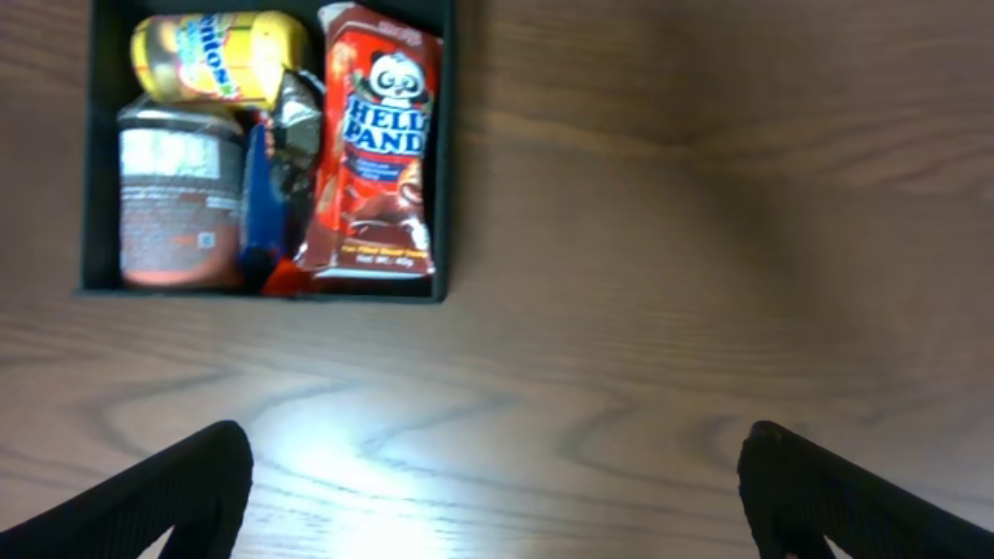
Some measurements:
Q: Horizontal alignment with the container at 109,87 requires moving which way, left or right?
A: For the container at 109,87, it's left.
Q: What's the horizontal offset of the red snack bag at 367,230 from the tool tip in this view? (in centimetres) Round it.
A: About 7 centimetres to the left, I think.
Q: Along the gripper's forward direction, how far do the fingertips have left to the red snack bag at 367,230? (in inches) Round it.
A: About 7 inches along the axis.
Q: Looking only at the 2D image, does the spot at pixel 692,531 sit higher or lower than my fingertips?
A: In the 2D image, the spot at pixel 692,531 appears lower than the fingertips.
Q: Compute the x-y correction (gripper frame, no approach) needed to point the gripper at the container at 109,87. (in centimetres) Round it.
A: It's 23 centimetres to the left and 5 centimetres up.
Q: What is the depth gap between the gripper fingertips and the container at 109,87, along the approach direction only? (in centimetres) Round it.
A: 24 centimetres in the pointing direction.
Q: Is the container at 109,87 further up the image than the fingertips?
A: Yes.
